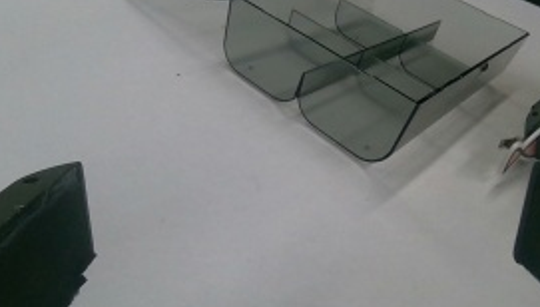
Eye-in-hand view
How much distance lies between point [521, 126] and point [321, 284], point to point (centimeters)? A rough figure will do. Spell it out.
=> Twenty-two centimetres
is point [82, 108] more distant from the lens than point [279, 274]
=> Yes
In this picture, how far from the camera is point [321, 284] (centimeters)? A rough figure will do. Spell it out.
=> Sixteen centimetres
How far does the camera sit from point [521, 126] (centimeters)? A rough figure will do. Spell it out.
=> Thirty centimetres
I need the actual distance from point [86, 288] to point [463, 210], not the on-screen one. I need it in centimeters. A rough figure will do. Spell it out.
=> Eighteen centimetres
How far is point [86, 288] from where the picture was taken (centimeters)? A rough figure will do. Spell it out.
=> Fourteen centimetres
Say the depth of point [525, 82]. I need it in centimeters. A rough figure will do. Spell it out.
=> Thirty-six centimetres
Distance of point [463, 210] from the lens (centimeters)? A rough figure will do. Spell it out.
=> Twenty-two centimetres
